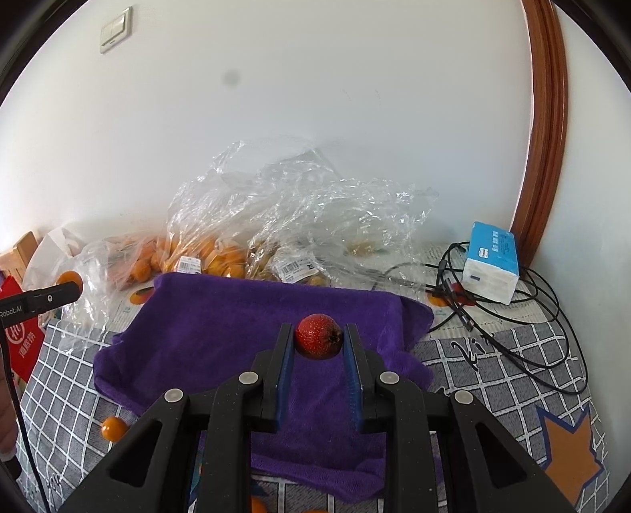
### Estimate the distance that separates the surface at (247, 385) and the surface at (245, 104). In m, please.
About 0.388 metres.

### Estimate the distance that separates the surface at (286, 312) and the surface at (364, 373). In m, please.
About 0.236 metres.

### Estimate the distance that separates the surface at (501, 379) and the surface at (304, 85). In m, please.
About 0.471 metres.

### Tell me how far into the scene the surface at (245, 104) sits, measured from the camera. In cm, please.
About 32.2 centimetres.

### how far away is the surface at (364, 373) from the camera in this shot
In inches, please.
About 2.9 inches.

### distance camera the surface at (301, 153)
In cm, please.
About 36.0 centimetres.

